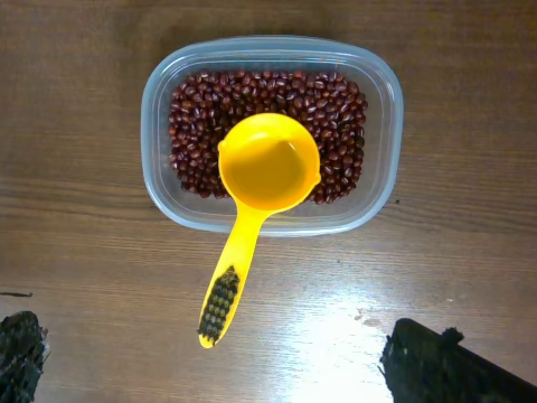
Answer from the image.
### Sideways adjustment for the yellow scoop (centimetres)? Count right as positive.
+3.3

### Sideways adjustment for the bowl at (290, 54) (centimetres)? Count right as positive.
+4.2

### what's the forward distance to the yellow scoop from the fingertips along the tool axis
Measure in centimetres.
15.7

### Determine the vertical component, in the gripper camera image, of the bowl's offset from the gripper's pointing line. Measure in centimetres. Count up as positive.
+6.1

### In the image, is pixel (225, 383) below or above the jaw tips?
below

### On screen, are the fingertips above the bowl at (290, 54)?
no

